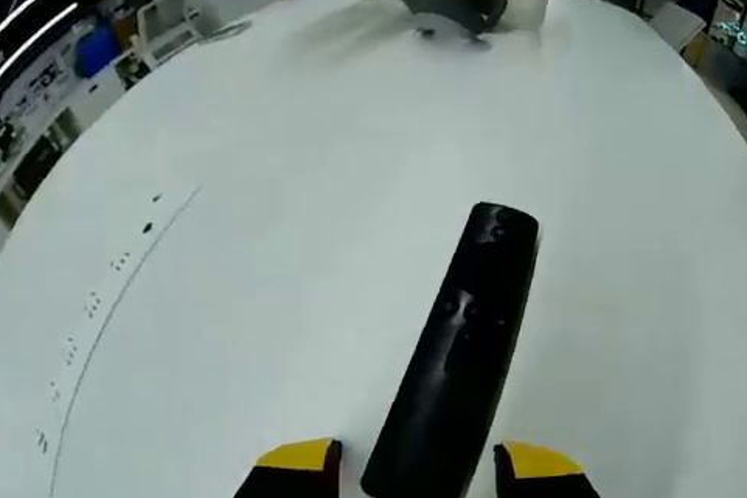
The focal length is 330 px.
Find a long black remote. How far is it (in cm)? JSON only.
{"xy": [434, 432], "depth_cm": 11.9}
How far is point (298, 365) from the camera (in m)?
0.14
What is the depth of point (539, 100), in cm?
26.2
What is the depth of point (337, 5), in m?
0.49
